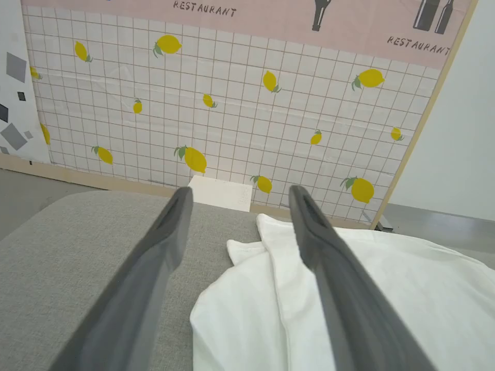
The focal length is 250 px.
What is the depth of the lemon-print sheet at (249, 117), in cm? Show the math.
True span ≈ 124.3 cm
Opposite edges: (40, 78), (407, 147)
Apparent span = √((407 − 40)² + (147 − 78)²) = 373 px
Distance from the camera = focal length × true span ÷ apparent span = 250 × 124.3 ÷ 373 = 83.3 cm
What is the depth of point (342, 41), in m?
0.70
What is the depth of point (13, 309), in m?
0.22
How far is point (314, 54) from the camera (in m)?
0.72
